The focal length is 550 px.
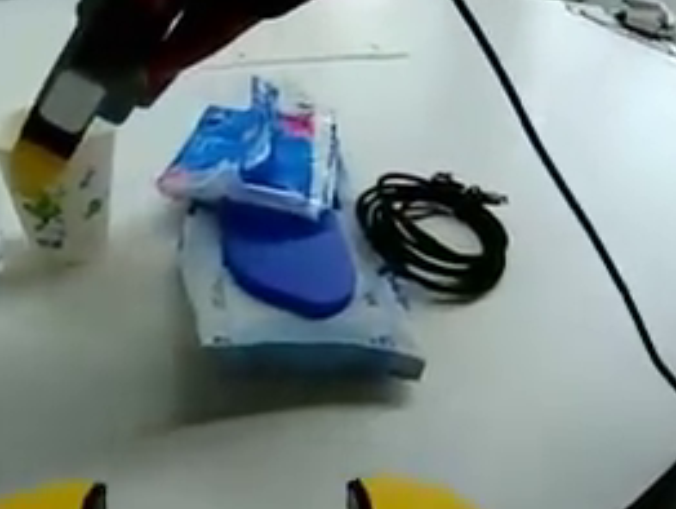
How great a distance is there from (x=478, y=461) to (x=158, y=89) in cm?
22.4

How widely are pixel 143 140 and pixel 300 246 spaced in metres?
0.198

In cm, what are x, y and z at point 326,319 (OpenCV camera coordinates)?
(-0.6, 3.4, 28.6)

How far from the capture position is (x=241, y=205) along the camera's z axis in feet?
1.101

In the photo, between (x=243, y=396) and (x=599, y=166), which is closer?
(x=243, y=396)

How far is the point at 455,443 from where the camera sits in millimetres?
241

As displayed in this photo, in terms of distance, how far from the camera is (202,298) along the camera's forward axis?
0.269 m

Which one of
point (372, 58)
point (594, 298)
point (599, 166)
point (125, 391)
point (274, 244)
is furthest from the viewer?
point (372, 58)

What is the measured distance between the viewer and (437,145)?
1.599 ft

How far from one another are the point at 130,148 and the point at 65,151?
20.3cm

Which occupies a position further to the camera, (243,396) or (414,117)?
(414,117)

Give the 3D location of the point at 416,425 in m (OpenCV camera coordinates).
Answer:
(0.039, 0.079, 0.246)

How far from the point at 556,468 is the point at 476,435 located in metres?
0.045

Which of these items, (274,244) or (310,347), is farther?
(274,244)

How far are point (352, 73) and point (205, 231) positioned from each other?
1.219 ft

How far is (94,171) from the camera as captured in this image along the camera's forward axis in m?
0.268

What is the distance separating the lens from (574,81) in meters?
0.759

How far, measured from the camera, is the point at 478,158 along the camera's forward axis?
48.0 cm

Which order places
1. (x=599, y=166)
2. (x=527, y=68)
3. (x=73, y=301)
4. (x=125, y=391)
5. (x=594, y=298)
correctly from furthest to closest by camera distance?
(x=527, y=68)
(x=599, y=166)
(x=594, y=298)
(x=73, y=301)
(x=125, y=391)

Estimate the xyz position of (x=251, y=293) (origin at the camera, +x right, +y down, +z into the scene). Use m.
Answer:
(-0.046, 0.021, 0.287)

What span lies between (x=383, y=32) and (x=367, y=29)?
0.083 ft

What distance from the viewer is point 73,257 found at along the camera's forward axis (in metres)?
0.289

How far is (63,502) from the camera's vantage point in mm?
91
